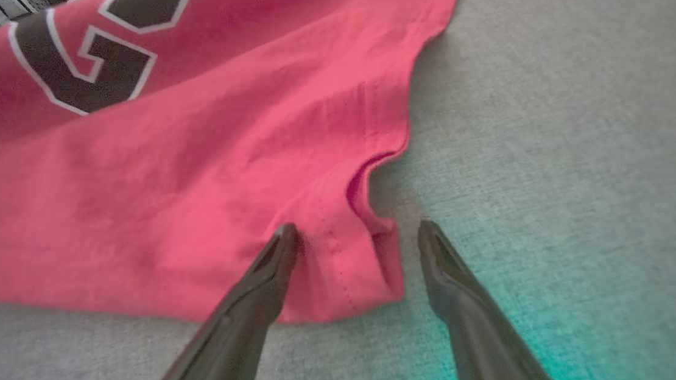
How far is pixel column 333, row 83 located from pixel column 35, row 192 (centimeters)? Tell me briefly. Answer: About 14.4 cm, straight-line.
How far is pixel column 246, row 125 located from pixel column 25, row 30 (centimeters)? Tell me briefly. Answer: About 11.0 cm, straight-line.
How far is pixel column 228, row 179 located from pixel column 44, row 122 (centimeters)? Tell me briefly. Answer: About 11.7 cm, straight-line.
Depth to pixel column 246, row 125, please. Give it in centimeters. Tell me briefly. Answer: The camera is 14.1 cm from pixel column 246, row 125.
